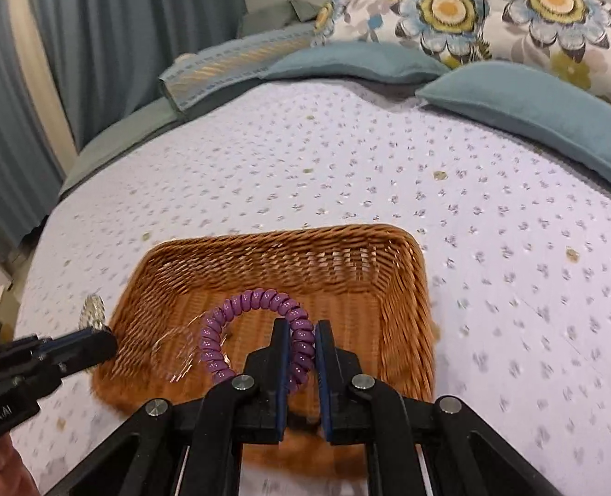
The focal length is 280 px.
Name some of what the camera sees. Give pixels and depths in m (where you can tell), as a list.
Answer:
- purple spiral bracelet (253, 301)
- brown wicker basket (401, 280): 0.214 m
- thin clear bangle (175, 354)

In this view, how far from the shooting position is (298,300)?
0.27 m

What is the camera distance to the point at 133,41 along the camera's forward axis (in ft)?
4.49

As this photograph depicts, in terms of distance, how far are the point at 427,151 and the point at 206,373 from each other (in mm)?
445

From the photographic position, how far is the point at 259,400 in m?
0.07

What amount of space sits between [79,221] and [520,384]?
0.86 m

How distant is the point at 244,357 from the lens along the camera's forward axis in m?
0.23

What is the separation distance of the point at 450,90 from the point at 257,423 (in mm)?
610

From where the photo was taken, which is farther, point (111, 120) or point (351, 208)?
point (111, 120)

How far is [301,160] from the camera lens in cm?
49.4

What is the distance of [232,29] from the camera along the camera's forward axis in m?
1.71

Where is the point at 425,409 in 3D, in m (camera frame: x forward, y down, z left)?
(0.067, 0.047, -0.035)

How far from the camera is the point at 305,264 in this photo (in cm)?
26.2

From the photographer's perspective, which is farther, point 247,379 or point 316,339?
point 316,339

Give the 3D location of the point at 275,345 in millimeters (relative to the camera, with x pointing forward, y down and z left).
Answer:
(98, 35, 11)

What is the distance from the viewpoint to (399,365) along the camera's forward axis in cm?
17.7

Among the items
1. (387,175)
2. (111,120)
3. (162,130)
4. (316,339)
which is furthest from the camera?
(111,120)

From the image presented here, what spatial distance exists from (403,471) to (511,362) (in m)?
0.21
